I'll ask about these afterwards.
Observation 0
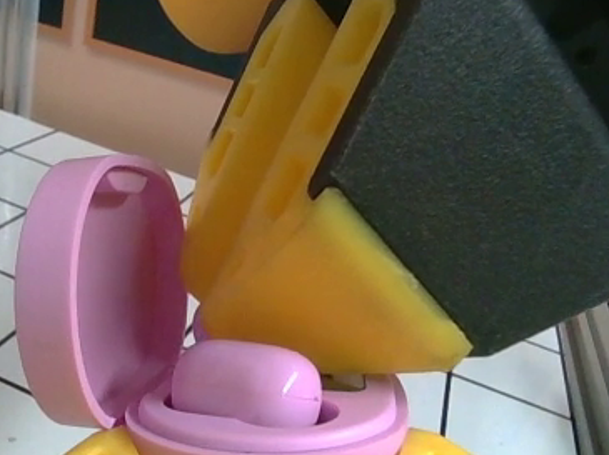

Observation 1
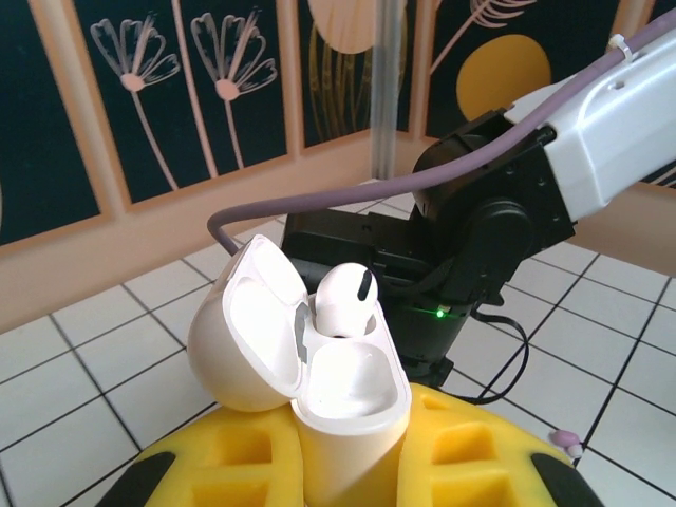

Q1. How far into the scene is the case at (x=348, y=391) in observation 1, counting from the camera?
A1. Roughly 7.9 centimetres

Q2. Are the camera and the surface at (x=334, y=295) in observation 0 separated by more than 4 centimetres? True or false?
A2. True

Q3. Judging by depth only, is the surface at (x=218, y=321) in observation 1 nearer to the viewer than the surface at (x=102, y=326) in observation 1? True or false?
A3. True

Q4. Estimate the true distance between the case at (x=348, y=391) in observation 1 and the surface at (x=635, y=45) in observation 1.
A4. Roughly 22.8 centimetres

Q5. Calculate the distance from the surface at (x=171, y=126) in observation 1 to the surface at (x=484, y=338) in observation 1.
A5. Roughly 53.4 centimetres

